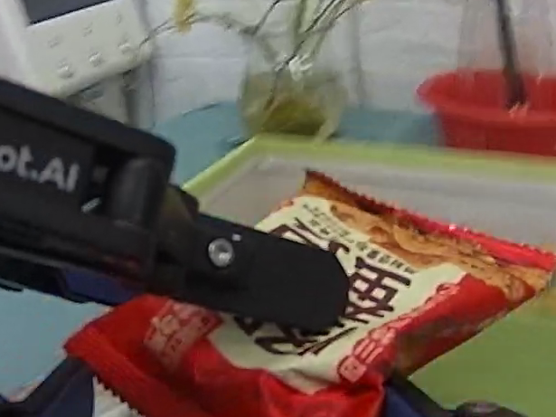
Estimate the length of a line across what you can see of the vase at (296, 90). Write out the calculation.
True size: about 10.8 cm
Endpoints: (242, 86), (346, 94)
Size in the image = sqrt((346 - 242)^2 + (94 - 86)^2) = 104 px
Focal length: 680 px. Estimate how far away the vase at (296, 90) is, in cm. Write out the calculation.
Depth = focal length * true size / size in the image = 680 * 10.8 / 104 = 70.6 cm
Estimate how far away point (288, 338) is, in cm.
13.1
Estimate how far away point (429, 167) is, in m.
0.379
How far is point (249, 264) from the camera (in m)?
0.120
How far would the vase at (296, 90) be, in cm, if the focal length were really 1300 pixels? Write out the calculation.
Depth = focal length * true size / size in the image = 1300 * 10.8 / 104 = 135.0 cm
